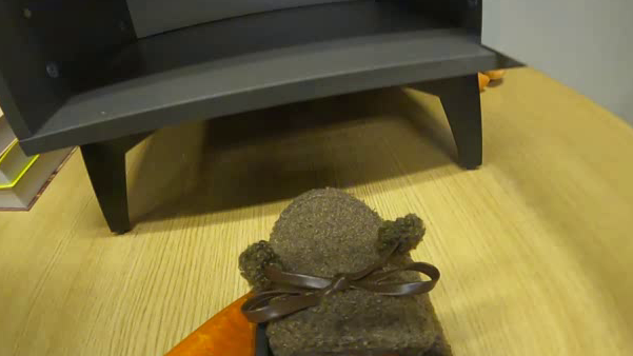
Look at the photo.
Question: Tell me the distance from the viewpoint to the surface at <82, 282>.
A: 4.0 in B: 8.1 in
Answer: B

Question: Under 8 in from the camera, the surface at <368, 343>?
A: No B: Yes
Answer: B

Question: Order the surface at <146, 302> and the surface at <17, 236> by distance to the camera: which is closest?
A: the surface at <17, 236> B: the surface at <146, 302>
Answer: B

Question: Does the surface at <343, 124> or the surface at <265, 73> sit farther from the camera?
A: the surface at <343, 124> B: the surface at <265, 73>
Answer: A

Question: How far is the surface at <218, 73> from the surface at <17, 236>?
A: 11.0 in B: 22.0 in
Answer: A

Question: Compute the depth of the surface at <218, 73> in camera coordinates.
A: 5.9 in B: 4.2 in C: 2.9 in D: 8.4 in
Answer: D

